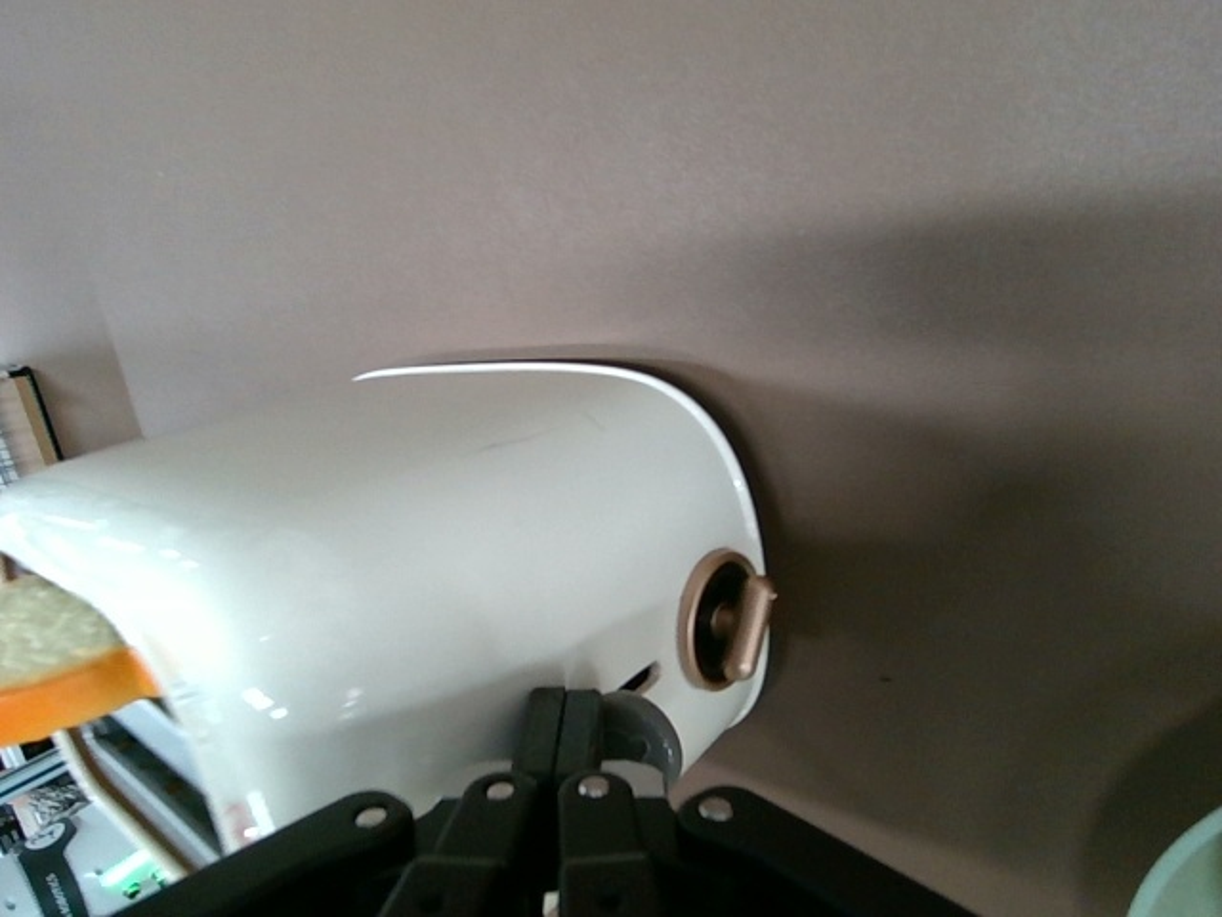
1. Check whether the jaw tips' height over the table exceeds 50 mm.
yes
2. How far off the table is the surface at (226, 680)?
158 mm
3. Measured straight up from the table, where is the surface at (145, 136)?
0 mm
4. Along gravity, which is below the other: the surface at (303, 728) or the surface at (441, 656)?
the surface at (441, 656)
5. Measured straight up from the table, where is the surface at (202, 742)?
162 mm
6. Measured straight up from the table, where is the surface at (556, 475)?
77 mm
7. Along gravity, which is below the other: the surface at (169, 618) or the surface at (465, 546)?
the surface at (465, 546)
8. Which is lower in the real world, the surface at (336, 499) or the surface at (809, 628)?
the surface at (809, 628)
